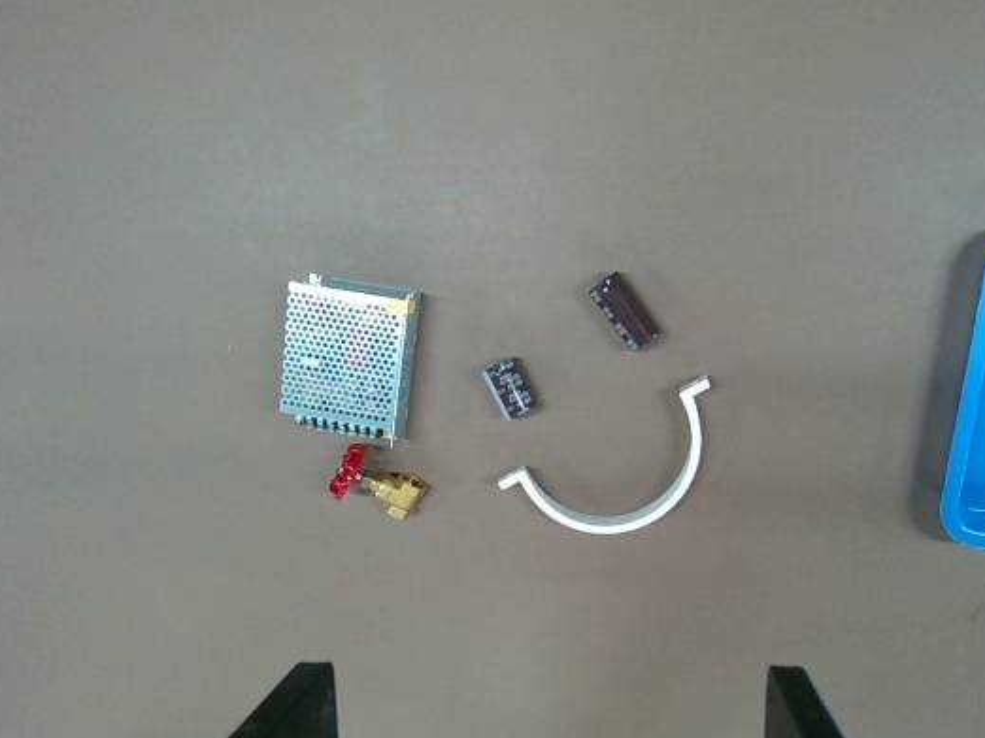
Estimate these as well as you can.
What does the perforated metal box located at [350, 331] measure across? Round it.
11cm

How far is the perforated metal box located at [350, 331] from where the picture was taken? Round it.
60cm

